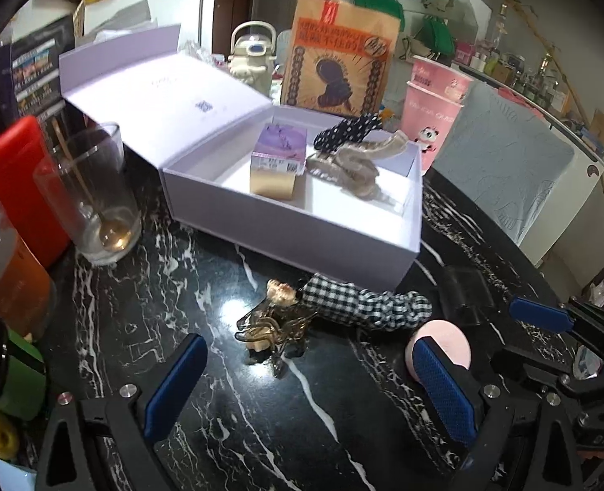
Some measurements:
Let me know the depth of the open lilac box near x=292, y=235. (in inches) No need to be exact. Just the number.

7

What is the direct line distance between the purple-and-gold carton near x=280, y=160 and the amber hair clip near x=271, y=327, in inches? No need to be exact. Just the number.

6

What's the range from the camera to the amber hair clip near x=271, y=327, in inches? No need to be exact. Just the number.

6

how far away is the round pink compact near x=450, y=344 from the camera in this shot
(in inches) No need to be exact. Just the number.

6

Between the open lilac box near x=292, y=235 and the spoon near x=115, y=236, how far is it, in inches? No need to be exact. Just the number.

6

Depth of the checked scrunchie near x=363, y=306 from the viewer, in inches? No need to be exact. Just the number.

6

